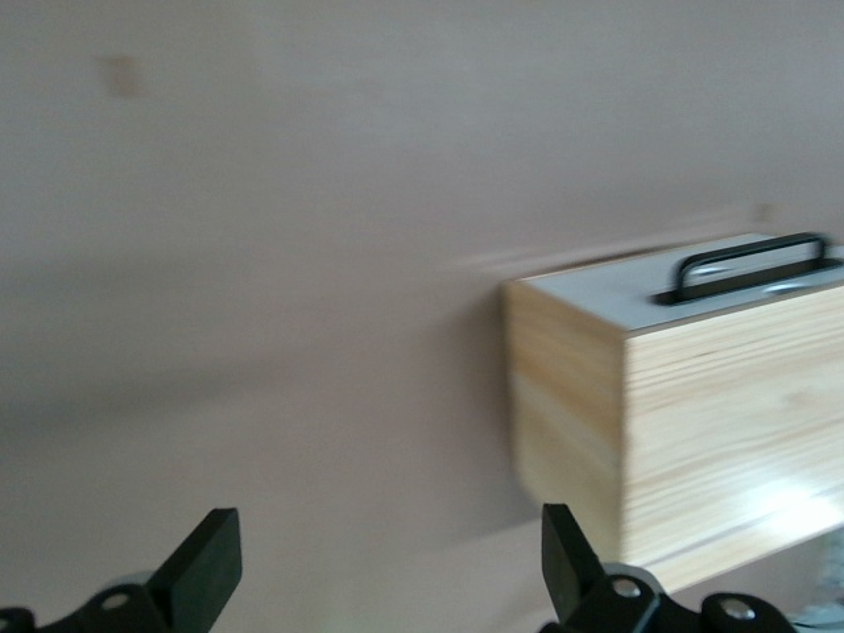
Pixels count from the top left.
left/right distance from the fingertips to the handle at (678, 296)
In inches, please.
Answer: Right 8.5in
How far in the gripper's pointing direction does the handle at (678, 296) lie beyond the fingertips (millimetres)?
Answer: 257mm
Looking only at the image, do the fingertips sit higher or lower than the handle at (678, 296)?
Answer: Lower
